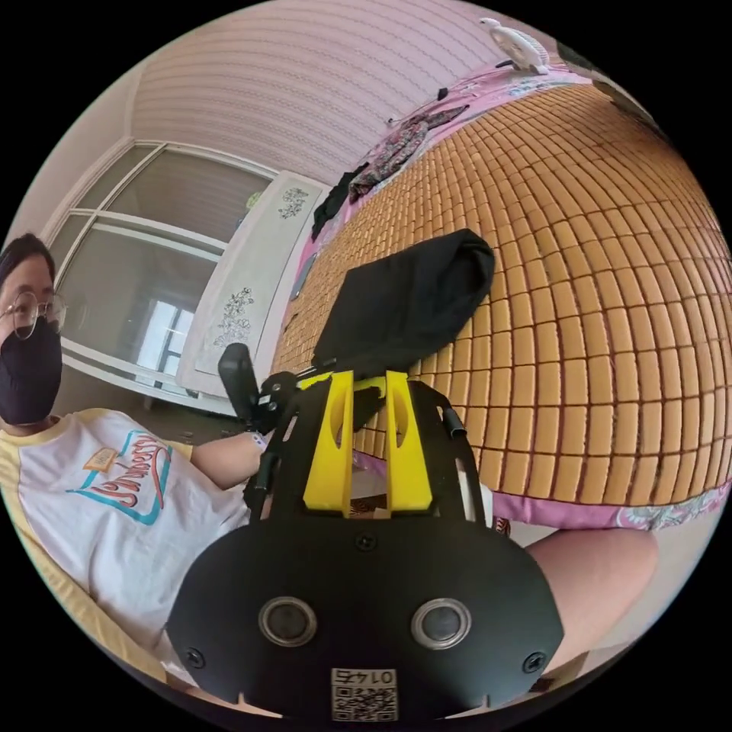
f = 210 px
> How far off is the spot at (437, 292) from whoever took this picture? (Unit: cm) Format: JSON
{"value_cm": 27.9}
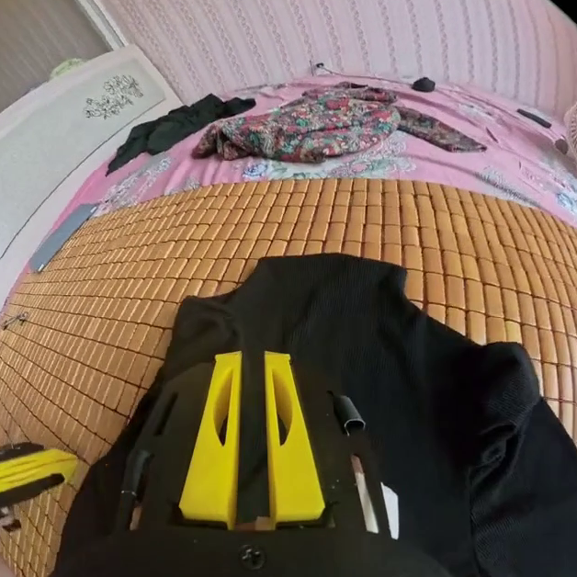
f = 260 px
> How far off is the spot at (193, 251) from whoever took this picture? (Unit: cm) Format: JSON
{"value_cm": 38.5}
